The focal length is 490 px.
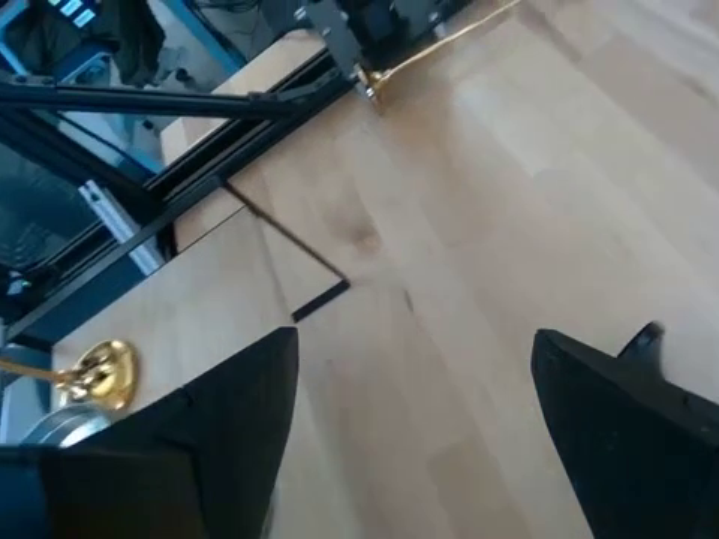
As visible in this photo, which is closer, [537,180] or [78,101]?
[537,180]

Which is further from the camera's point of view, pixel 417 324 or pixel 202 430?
pixel 417 324

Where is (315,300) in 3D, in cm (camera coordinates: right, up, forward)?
(-4.2, -2.9, 47.0)

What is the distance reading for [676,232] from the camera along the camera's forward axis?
13.37 inches

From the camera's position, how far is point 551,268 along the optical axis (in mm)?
373

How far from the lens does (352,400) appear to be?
408mm

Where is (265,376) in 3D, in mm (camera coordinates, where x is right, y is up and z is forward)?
(-16, -18, 82)

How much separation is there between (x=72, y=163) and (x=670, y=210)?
580mm

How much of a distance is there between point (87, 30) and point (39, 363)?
5.710ft

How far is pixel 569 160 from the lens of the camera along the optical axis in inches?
15.87

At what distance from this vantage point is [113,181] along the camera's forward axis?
57.5cm

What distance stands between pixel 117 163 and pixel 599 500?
658 millimetres

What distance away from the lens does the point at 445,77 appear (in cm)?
51.2

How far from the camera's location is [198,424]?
6.4 centimetres

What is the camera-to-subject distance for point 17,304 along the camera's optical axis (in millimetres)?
673

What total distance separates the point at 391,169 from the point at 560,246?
0.627 feet
